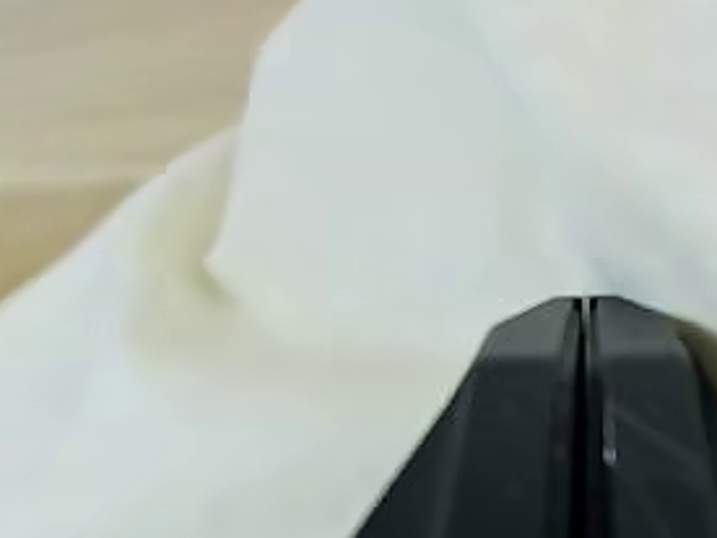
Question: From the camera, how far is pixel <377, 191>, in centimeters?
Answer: 12.9

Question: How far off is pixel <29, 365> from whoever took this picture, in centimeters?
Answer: 15.5

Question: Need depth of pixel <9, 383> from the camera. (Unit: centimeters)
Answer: 15.5

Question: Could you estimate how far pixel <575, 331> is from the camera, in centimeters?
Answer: 7.6

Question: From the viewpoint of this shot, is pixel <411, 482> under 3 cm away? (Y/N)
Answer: N

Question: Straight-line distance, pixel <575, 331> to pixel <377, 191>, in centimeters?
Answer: 5.9

